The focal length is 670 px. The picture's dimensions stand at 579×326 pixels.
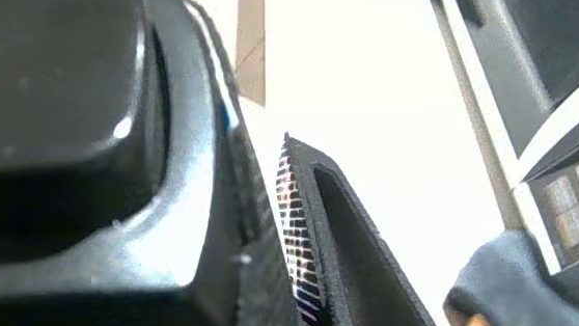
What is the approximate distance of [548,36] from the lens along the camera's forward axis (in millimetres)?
685

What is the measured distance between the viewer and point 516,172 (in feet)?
2.138

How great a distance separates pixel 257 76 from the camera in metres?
0.616

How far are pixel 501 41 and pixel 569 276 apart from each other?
0.858 ft

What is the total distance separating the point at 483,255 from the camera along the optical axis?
0.559 m

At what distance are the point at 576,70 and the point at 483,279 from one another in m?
0.225

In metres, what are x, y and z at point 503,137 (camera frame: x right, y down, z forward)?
(0.196, -0.023, 0.681)

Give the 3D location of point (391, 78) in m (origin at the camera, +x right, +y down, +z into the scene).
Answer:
(0.096, -0.083, 0.697)

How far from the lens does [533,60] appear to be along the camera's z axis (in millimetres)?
687

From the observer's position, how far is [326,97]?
2.003ft

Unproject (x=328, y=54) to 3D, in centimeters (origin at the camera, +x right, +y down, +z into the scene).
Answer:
(3.3, -10.2, 65.5)

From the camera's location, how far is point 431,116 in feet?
2.285

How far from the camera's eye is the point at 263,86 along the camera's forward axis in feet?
1.920

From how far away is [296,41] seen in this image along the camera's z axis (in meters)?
0.635
